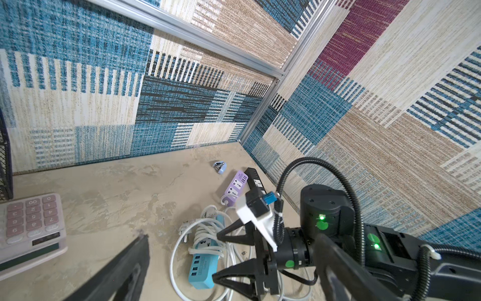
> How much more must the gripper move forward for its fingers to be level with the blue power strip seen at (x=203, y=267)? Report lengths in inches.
about 6.0 inches
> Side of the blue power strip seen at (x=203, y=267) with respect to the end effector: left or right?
left
